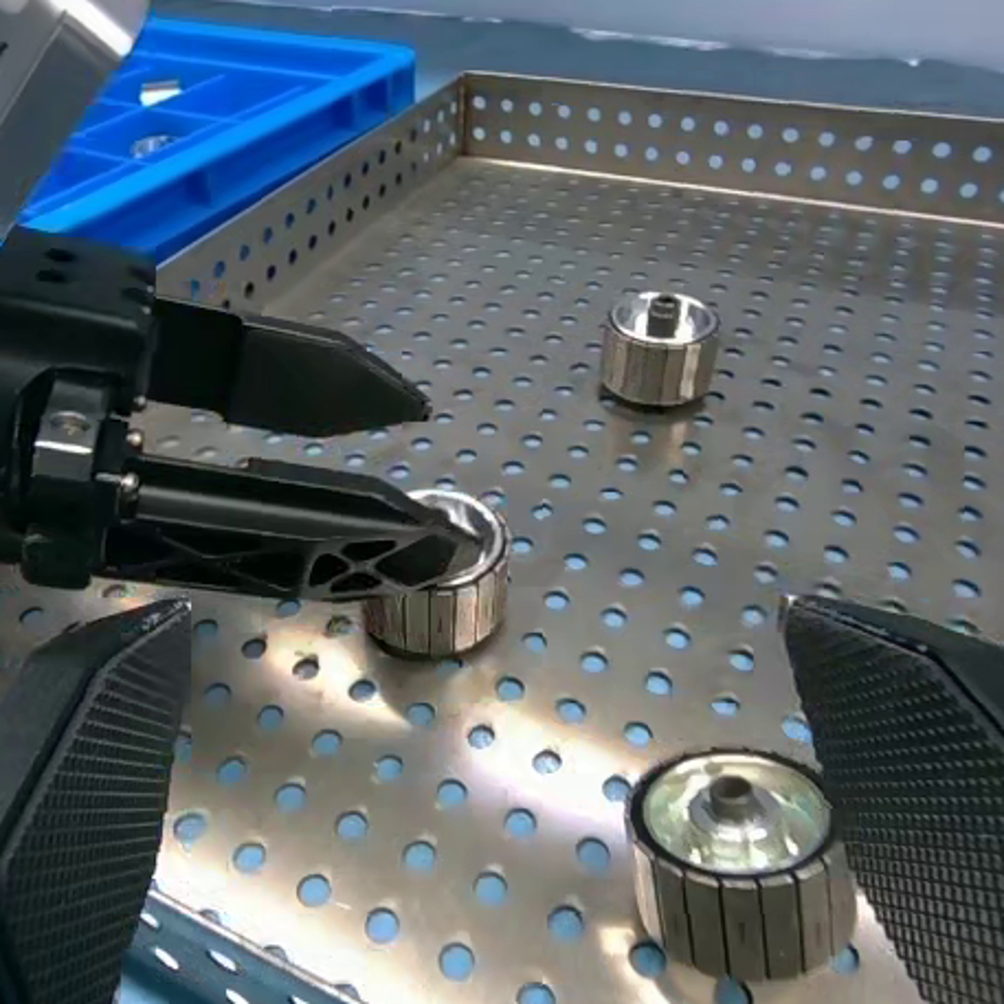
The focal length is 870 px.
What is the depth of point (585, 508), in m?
0.25
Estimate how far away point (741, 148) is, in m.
0.40
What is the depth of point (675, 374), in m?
0.27
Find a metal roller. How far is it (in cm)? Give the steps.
Position in the image: (745, 895)
Edges: (729, 751), (755, 981)
Apparent size = sqrt((755 - 729)^2 + (981 - 751)^2) = 231 px
Physical size ≈ 3.8 cm
Distance from the camera = focal length * physical size / apparent size = 870 * 3.8 / 231 = 14.3 cm
